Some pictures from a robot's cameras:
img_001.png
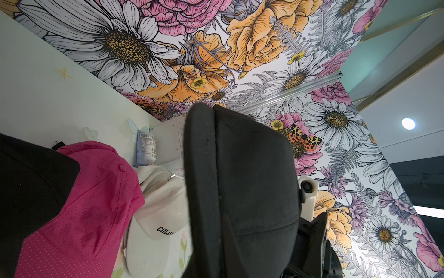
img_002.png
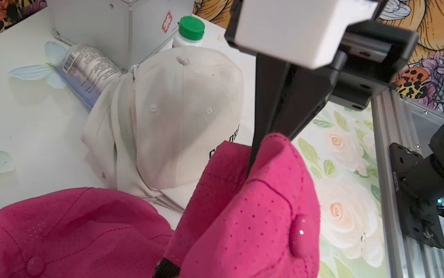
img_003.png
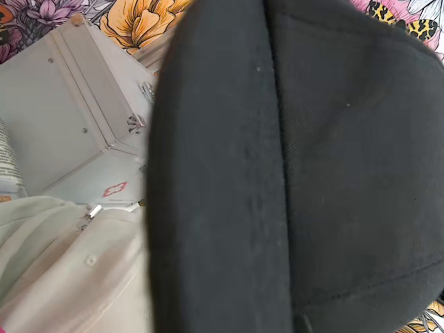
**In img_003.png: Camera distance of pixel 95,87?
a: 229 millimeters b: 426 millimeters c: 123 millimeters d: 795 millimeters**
b

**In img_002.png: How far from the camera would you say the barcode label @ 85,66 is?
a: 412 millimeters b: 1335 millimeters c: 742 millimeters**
a

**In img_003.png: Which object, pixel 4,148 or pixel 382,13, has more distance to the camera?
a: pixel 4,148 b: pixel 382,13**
b

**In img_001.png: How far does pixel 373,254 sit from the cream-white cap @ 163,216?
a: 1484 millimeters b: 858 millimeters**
b

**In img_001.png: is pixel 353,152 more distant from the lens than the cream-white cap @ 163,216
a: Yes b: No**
a

